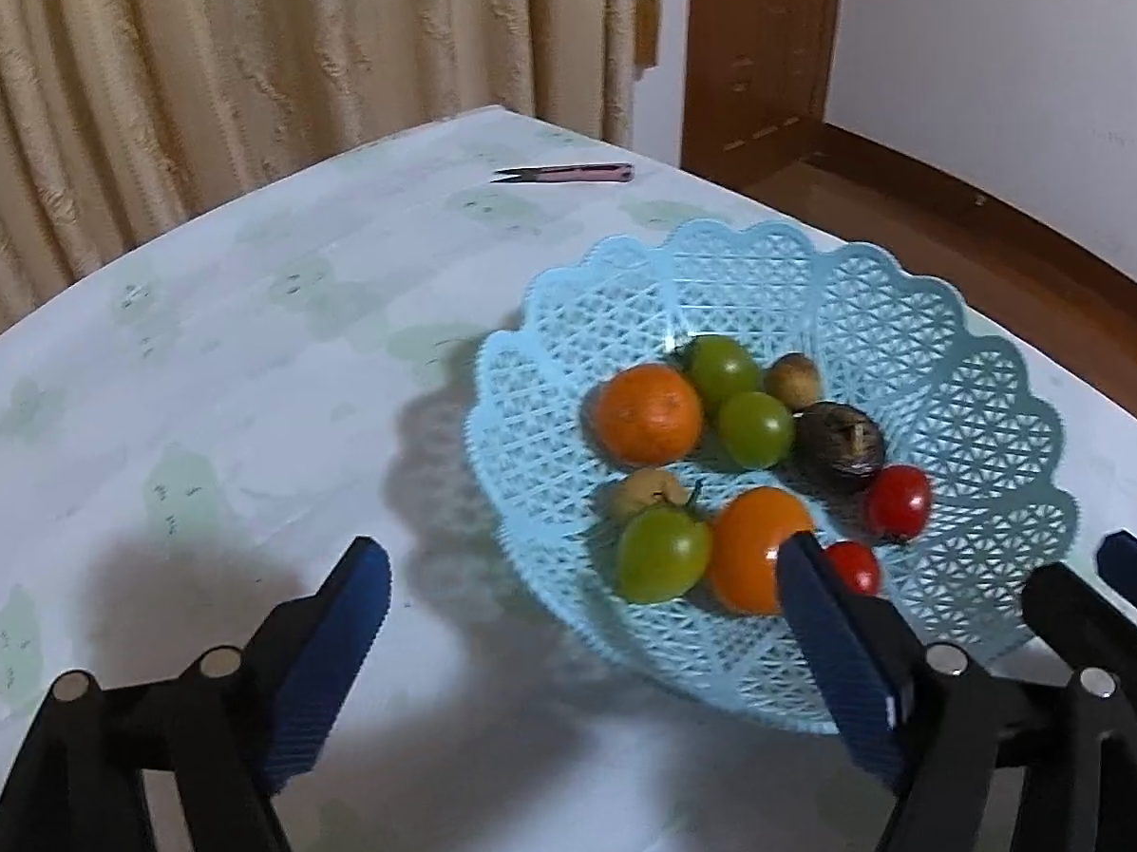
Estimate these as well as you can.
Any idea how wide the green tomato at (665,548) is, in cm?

Around 2.8 cm, I'd say.

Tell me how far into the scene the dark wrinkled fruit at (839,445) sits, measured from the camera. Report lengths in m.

The camera is 0.200 m from the dark wrinkled fruit at (839,445).

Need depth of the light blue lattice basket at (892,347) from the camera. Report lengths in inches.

Estimated at 9.3 in.

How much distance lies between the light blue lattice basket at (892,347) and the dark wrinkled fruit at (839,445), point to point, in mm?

Somewhere around 71 mm.

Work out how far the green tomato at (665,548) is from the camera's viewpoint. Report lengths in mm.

It's roughly 165 mm from the lens.

